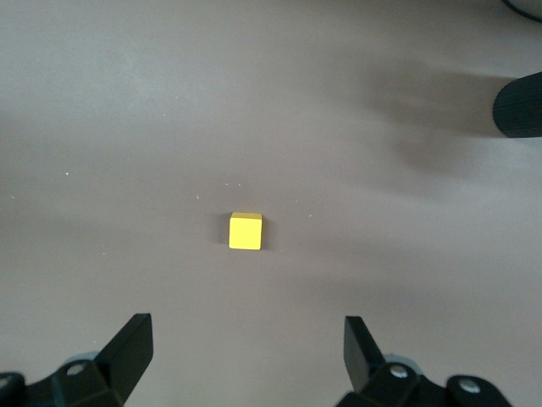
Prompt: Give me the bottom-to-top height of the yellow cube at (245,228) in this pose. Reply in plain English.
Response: The yellow cube at (245,228) stands 5.1 cm high.

